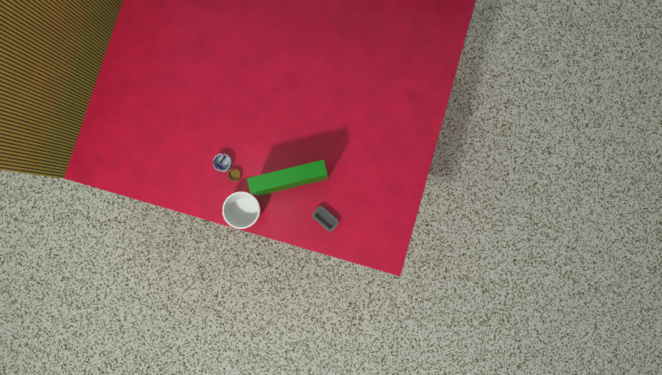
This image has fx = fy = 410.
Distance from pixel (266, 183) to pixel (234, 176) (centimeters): 18.5
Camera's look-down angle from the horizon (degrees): 86
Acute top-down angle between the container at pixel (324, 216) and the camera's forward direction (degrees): 49
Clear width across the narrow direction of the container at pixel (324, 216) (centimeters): 2.8
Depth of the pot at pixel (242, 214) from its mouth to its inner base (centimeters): 6.3
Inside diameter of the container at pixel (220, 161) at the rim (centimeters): 4.8
